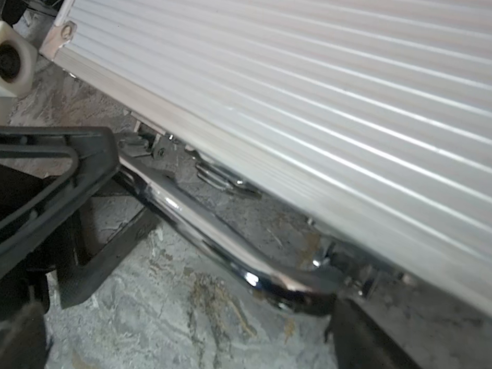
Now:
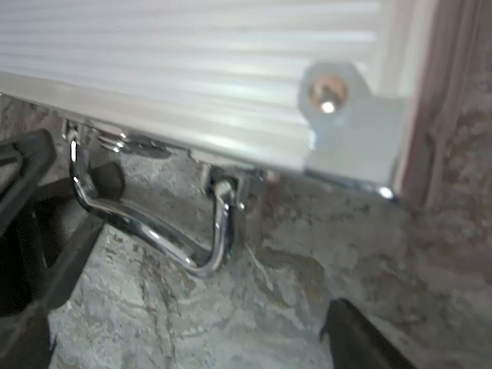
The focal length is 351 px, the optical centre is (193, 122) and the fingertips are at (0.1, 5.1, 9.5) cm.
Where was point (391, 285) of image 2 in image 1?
out of view
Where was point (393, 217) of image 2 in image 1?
out of view
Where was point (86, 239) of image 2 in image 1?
[128, 247]
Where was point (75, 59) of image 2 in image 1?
[193, 84]
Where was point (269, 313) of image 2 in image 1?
out of view
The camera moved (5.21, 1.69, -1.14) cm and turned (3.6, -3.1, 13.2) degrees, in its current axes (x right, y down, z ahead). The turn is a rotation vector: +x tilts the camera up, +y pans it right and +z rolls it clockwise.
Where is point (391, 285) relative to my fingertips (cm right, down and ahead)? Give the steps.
Match in image 1: out of view, so can't triangulate
Depth by eye ≈ 10.6 cm
Right of the camera ≈ 6.0 cm
Down from the camera ≈ 4.6 cm
Offset = (right, down, depth) - fingertips = (6.0, 4.6, 10.6) - (0.1, 5.1, 9.5) = (5.9, -0.5, 1.1) cm
Between the fingers? no
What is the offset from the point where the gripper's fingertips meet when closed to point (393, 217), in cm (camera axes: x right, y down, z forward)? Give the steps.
Match in image 1: out of view, so can't triangulate
Depth by eye ≈ 10.9 cm
Right of the camera ≈ 6.2 cm
Down from the camera ≈ 2.8 cm
Offset = (right, down, depth) - fingertips = (6.2, 2.8, 10.9) - (0.1, 5.1, 9.5) = (6.1, -2.3, 1.4) cm
Between the fingers? no
